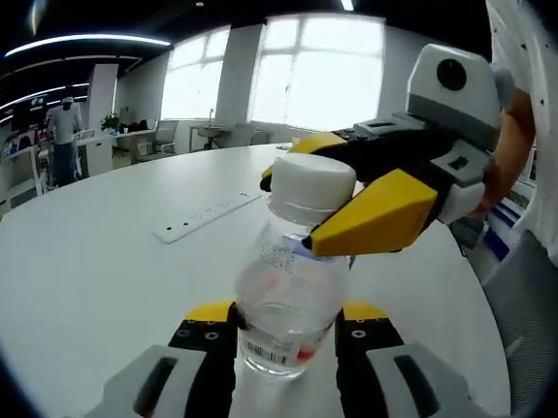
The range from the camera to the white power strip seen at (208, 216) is 15.4 inches.
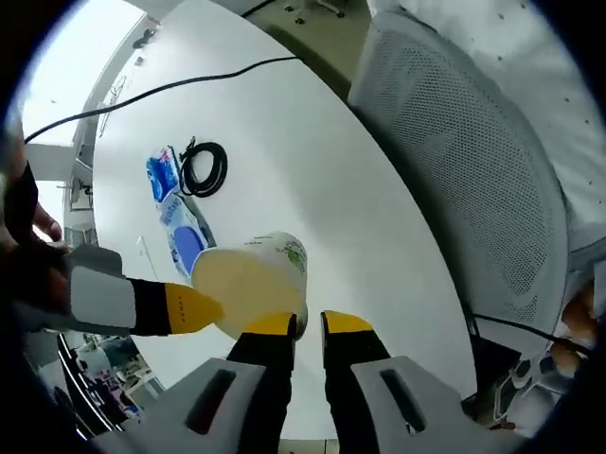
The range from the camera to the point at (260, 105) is 11.4 inches.
